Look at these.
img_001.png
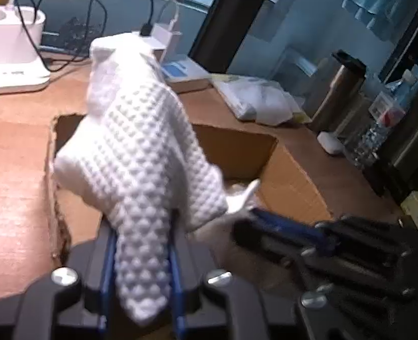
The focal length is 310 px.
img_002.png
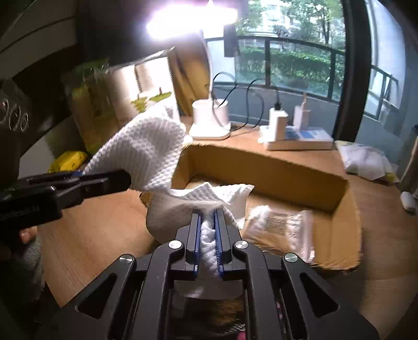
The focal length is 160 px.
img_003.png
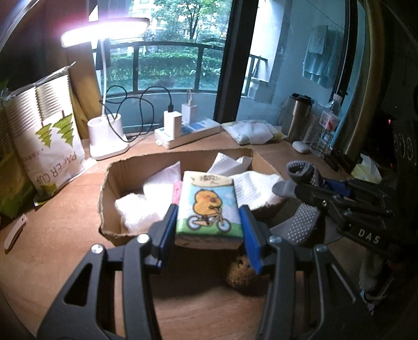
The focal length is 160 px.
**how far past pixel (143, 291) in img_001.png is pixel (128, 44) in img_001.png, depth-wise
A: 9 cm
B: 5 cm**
B

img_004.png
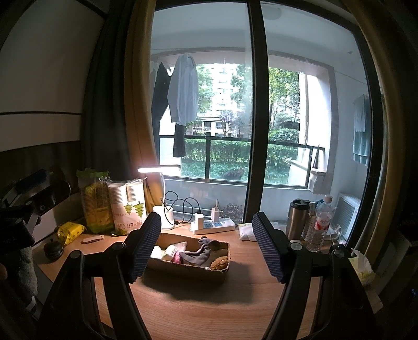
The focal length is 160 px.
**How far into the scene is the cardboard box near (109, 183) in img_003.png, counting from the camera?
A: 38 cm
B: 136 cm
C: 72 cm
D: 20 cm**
D

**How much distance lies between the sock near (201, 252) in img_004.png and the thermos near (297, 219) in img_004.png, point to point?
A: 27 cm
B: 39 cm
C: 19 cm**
B

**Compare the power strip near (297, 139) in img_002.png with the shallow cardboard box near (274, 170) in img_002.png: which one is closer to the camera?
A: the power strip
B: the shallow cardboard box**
B

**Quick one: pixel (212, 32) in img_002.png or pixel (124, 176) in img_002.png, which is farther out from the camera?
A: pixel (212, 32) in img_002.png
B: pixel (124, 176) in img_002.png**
A

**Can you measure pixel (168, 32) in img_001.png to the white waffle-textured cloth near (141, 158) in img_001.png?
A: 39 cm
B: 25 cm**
A

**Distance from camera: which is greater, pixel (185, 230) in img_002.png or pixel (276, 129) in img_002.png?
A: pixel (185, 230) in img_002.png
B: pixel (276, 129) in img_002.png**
B

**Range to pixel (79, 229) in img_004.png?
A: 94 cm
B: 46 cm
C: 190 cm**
B

